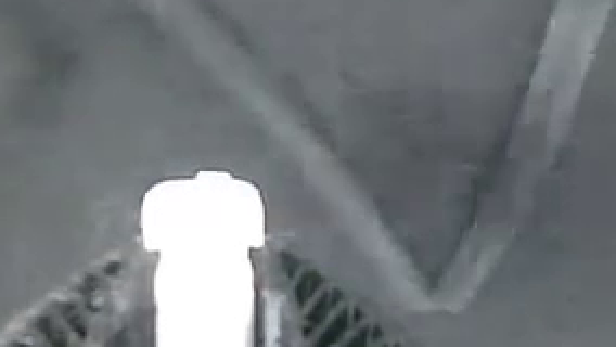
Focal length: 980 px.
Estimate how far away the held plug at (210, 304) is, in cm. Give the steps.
Real size ≈ 1.2 cm
Edges: (157, 308), (255, 301)
Size in the image = √((255 − 157)² + (308 − 301)²) = 98 px
Distance from the camera = focal length × real size ÷ size in the image = 980 × 1.2 ÷ 98 = 12.0 cm
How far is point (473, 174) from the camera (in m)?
0.176
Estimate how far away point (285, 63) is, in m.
0.170
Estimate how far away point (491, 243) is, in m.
0.179
